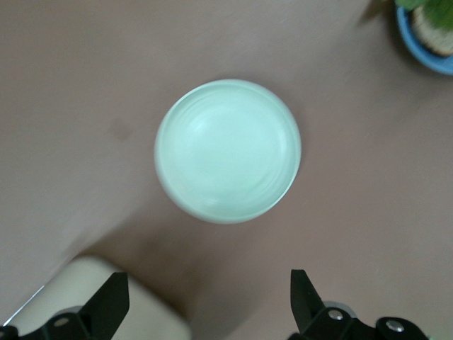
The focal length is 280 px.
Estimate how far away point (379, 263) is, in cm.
46.0
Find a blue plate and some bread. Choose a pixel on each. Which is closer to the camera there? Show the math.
Blue plate: at (227, 156), depth ≈ 40.1 cm
Bread: at (436, 39), depth ≈ 36.1 cm
Depths: 36.1 < 40.1
Closer: bread
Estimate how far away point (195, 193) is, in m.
0.408
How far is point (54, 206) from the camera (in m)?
0.422
